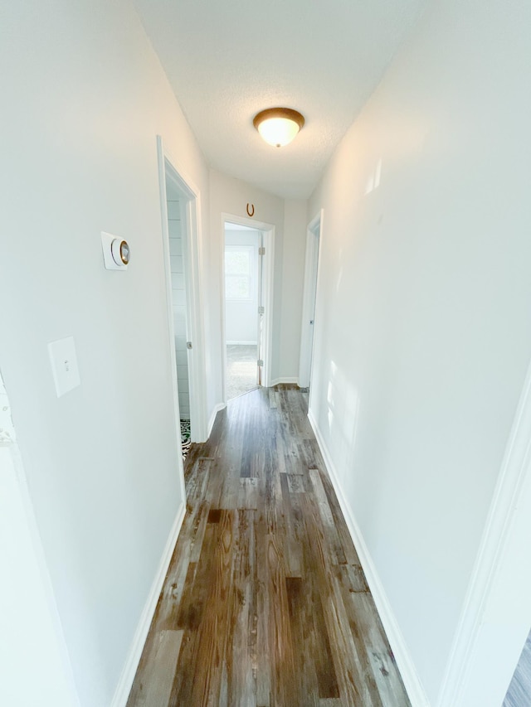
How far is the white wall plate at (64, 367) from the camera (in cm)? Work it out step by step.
Opposite edges: (60, 339), (69, 392)
True span ≈ 13.1 cm
Apparent span = √((69 − 60)² + (392 − 339)²) = 54 px
Focal length ≈ 290 px
Depth = focal length × true span ÷ apparent span = 290 × 13.1 ÷ 54 = 70.4 cm
